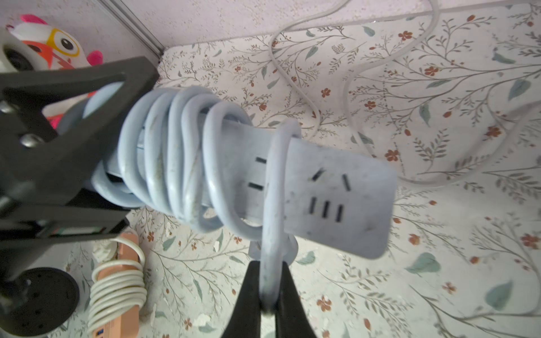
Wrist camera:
estimated depth of the pale blue power strip at (x=337, y=190) - 8.5cm
the spot at pixel (x=327, y=256) depth (from camera) - 25.1cm
measured distance the pale blue power strip at (x=337, y=190) to the spot at pixel (x=214, y=106) - 6.7cm
relative depth the spot at pixel (x=81, y=306) wrt the spot at pixel (x=408, y=248) - 16.1cm
camera depth of the spot at pixel (x=74, y=295) - 38.8cm
sensor-to-spot at pixel (x=214, y=106) distance - 8.9cm
